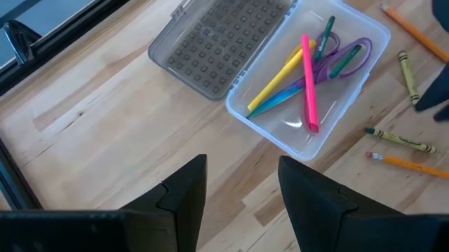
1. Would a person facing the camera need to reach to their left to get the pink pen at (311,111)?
yes
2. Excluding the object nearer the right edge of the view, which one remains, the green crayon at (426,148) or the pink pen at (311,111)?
the pink pen
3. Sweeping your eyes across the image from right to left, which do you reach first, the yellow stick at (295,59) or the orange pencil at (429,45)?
the orange pencil
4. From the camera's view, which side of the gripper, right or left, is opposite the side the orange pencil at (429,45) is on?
left
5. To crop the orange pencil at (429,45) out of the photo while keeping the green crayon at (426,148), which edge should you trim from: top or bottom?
top
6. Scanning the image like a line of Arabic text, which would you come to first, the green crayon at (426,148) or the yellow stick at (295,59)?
the green crayon
